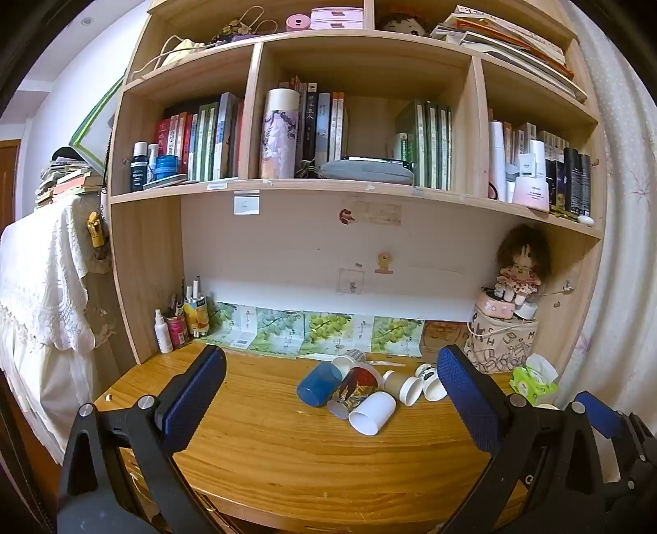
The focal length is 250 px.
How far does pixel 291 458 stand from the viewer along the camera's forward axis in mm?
363

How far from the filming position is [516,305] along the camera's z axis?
573 millimetres

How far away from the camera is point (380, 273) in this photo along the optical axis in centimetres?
70.2

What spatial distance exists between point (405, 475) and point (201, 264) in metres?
0.80

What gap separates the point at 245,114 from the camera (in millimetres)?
344

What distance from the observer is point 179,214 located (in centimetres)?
70.4

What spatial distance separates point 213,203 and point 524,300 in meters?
0.97

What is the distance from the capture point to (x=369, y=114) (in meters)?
0.58

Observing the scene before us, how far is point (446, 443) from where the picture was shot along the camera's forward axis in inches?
15.19

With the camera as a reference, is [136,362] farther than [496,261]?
No

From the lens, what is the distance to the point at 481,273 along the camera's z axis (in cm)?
66.5

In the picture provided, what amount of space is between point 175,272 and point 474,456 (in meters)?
0.94

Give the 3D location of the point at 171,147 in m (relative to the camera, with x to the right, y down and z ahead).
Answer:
(-0.413, -0.333, 0.505)

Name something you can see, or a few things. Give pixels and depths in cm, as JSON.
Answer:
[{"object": "wooden desk", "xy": [263, 448], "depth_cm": 37.8}]

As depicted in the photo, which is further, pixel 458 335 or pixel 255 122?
pixel 458 335

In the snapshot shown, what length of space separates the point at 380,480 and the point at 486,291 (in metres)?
0.59

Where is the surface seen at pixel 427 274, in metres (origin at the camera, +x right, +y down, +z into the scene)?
(0.281, -0.001, 0.687)

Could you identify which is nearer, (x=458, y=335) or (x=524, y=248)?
(x=524, y=248)
